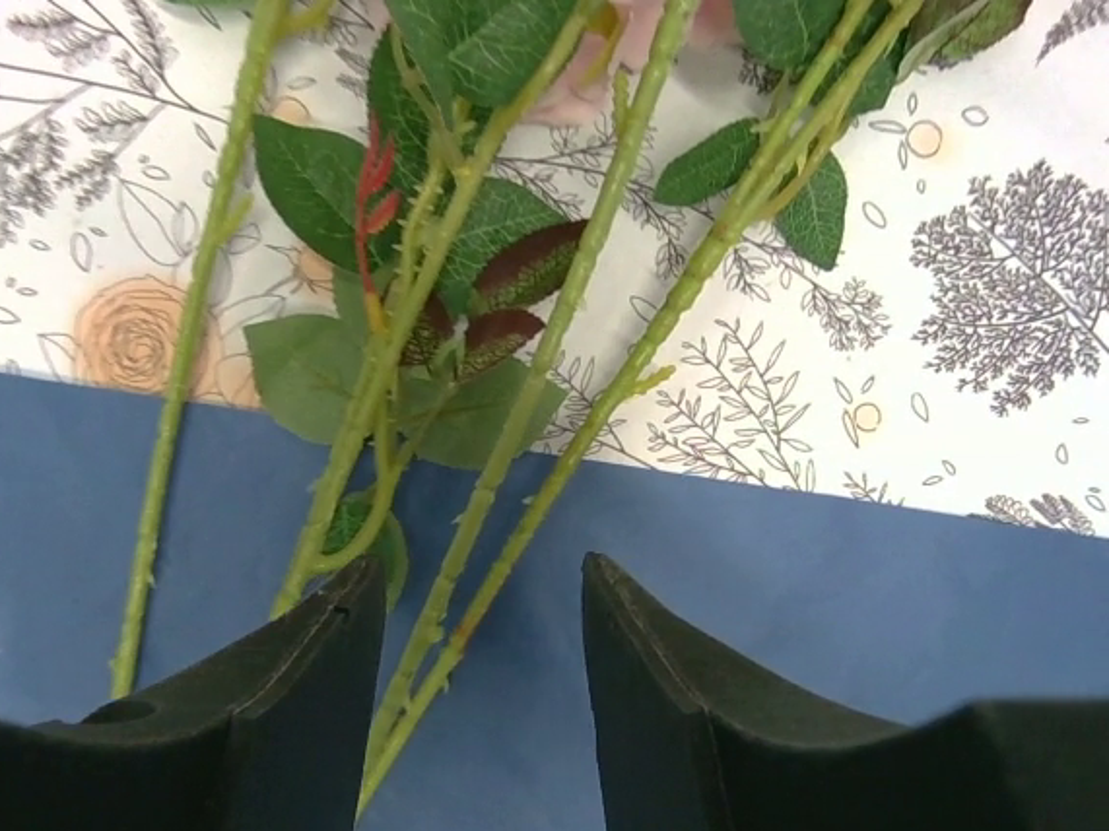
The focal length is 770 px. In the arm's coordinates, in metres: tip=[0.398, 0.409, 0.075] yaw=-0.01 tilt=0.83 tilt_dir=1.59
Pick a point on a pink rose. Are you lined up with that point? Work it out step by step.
Pink rose: pixel (575, 98)
Where the gripper would land if it went straight down: (488, 538)
Gap right in the picture ≈ 0.022 m
Gap up in the picture ≈ 0.113 m
Picture right, in the arm's axes = (cos(yaw), sin(yaw)) = (cos(-0.01), sin(-0.01)) = (1.000, -0.010)
Picture up, in the arm's axes = (-sin(yaw), cos(yaw)) = (0.010, 1.000)
Move = gap right × picture right + gap up × picture up = 0.022 × (1.000, -0.010) + 0.113 × (0.010, 1.000) = (0.023, 0.113) m
New position = tip + move = (0.398, 0.409) + (0.023, 0.113) = (0.421, 0.522) m
Distance to move = √(0.023² + 0.113²) = 0.115 m
Lined up (within 0.02 m)? 0.115 ≥ 0.02, so no
